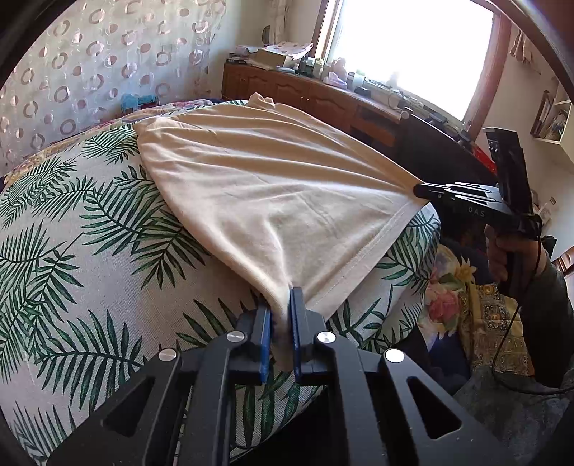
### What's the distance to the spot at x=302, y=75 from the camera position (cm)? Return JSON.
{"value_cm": 141.0}

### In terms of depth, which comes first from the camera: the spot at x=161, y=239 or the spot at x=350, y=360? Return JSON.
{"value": "spot at x=350, y=360"}

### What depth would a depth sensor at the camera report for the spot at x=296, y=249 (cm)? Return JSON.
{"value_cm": 15.9}

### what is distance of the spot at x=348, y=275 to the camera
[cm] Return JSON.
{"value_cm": 15.7}

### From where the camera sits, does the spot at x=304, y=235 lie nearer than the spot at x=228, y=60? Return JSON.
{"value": true}

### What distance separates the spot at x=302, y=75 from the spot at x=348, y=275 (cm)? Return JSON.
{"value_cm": 185.4}

